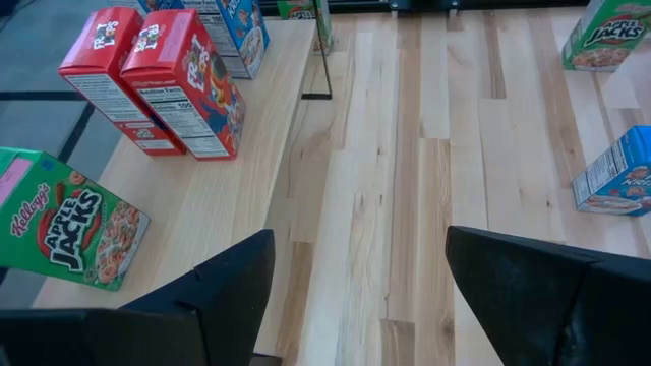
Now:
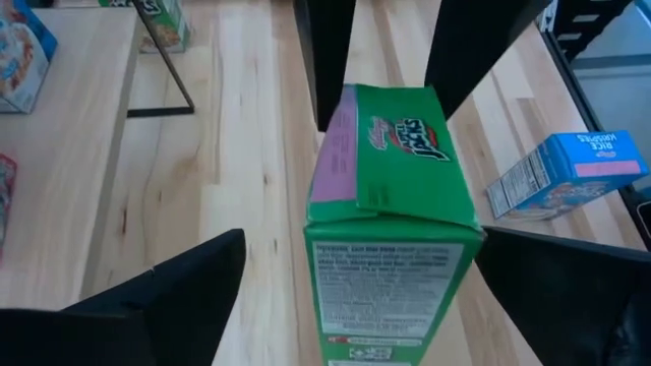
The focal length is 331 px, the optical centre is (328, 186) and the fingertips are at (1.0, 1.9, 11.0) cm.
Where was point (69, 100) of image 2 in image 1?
[274, 74]
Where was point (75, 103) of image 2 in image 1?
[277, 76]
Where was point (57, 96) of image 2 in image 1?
[267, 71]
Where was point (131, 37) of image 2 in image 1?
[312, 38]
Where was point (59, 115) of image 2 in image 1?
[268, 82]
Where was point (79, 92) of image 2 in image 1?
[280, 70]
